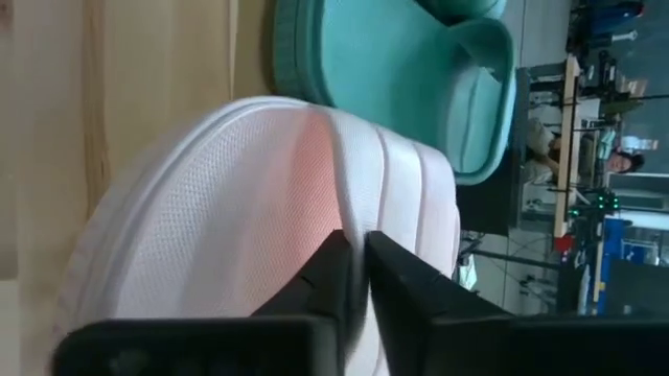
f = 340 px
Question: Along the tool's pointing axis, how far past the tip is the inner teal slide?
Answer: 8.9 cm.

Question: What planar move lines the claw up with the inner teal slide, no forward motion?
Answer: Right 1.0 cm and up 5.4 cm.

